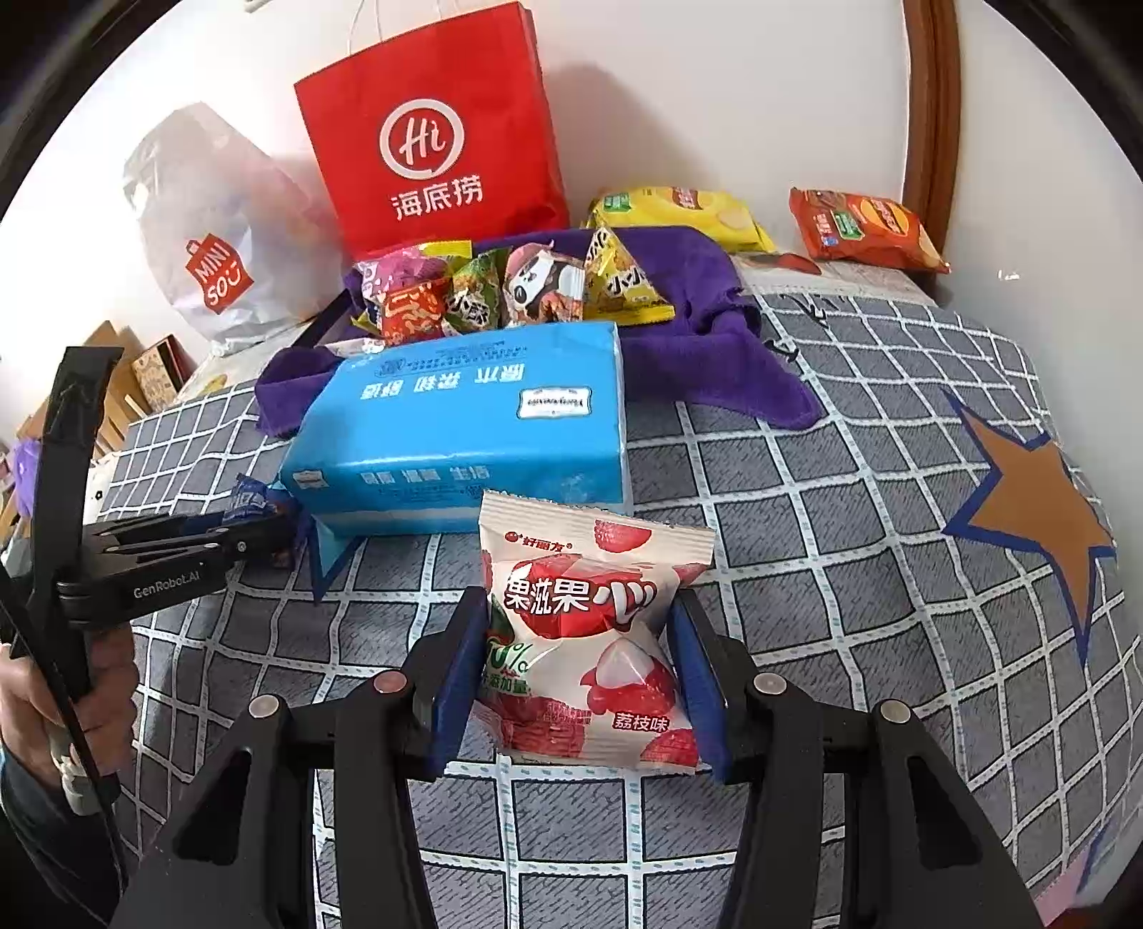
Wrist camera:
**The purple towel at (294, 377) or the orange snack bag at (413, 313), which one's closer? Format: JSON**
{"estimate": "orange snack bag"}

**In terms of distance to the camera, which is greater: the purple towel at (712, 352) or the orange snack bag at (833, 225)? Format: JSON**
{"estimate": "orange snack bag"}

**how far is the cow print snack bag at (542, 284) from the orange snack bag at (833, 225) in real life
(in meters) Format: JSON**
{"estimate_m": 0.352}

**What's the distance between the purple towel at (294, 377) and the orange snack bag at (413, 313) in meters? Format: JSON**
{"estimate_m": 0.136}

